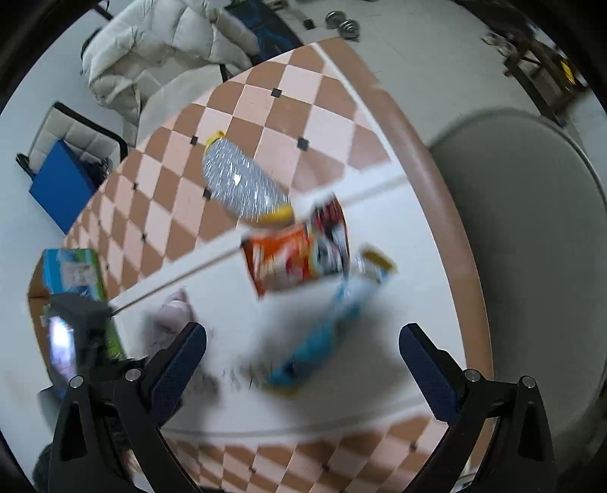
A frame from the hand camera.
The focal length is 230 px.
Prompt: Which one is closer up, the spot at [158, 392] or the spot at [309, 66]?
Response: The spot at [158, 392].

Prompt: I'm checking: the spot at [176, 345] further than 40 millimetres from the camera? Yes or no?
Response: Yes.

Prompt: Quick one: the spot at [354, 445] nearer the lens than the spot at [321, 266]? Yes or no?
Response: No.

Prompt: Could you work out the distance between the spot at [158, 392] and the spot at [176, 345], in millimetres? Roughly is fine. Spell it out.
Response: Twenty-six millimetres.

